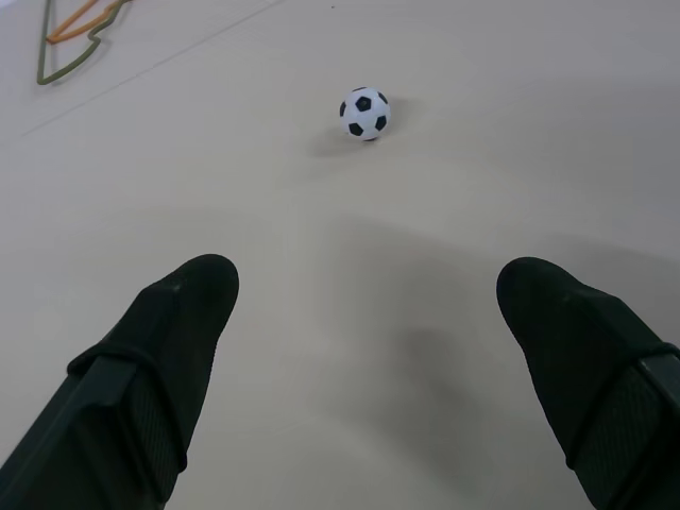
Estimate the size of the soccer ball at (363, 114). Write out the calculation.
Actual span ≈ 2.2 cm
Edge pixels: (349, 134), (380, 93)
Apparent span = sqrt((380 - 349)^2 + (134 - 93)^2) = 51 px
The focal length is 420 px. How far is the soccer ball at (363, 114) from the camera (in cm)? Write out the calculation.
Distance = focal length * actual span / apparent span = 420 * 2.2 / 51 = 18.1 cm
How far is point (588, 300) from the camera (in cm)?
7.3
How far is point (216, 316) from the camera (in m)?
0.093
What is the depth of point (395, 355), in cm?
12.5
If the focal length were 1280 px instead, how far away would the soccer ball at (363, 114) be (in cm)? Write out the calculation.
Distance = focal length * actual span / apparent span = 1280 * 2.2 / 51 = 55.2 cm
